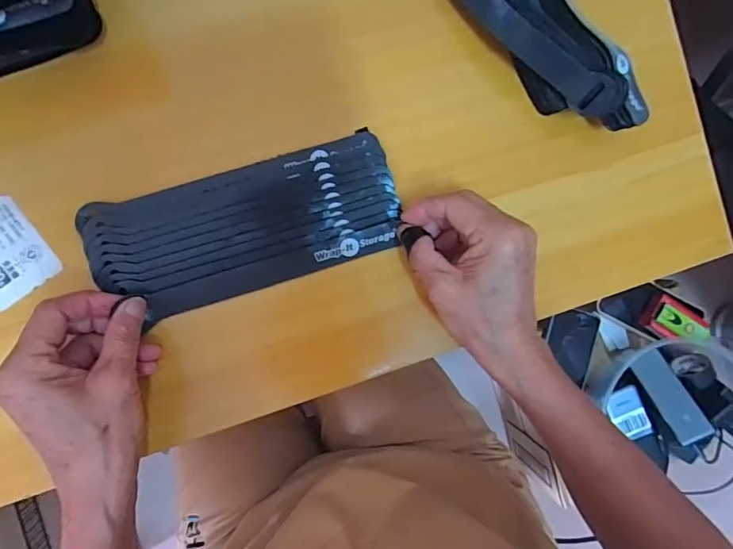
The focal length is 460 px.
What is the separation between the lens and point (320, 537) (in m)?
0.31

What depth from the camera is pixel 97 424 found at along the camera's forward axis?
241 mm

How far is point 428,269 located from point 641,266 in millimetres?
181

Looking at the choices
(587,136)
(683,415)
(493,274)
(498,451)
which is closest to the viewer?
(493,274)

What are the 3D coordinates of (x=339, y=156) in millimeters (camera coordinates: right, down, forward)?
(-18, -80, 313)

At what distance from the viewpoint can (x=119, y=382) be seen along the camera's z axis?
25.3cm

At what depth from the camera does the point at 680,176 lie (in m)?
0.35

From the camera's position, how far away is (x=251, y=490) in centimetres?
41.0

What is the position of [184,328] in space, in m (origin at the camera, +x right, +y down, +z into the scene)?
(-0.122, 0.036, 0.307)

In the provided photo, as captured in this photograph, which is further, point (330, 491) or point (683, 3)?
point (683, 3)

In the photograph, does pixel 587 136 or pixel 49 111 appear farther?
pixel 587 136

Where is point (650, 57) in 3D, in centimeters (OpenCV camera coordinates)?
(21.4, -16.4, 34.7)

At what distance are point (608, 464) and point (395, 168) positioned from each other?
0.758ft

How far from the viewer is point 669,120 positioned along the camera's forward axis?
13.47 inches

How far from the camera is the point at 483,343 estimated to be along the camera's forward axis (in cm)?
26.9

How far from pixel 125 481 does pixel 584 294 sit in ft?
1.05

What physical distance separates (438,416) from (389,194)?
0.22 meters

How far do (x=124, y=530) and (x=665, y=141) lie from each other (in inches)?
17.26

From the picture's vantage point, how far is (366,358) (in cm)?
32.7

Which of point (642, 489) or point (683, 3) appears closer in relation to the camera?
point (642, 489)

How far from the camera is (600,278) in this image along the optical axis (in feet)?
1.13

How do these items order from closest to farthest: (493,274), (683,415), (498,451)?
(493,274), (498,451), (683,415)

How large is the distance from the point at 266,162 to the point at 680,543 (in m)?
0.34
